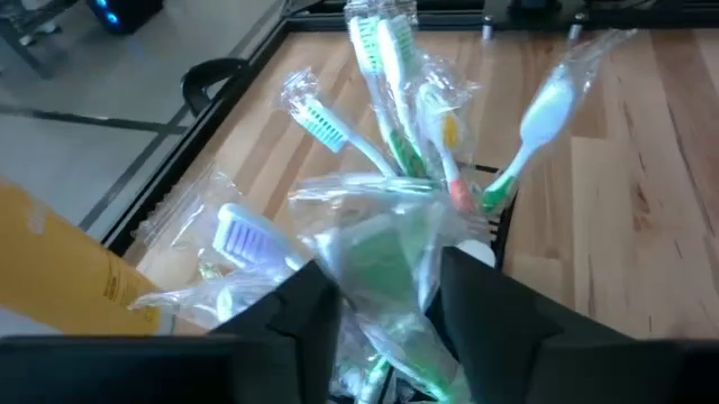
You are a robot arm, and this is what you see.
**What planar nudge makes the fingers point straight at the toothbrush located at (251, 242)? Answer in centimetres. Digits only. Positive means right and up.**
[-4.7, 0.2]

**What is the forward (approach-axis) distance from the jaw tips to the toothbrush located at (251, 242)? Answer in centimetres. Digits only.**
1.3

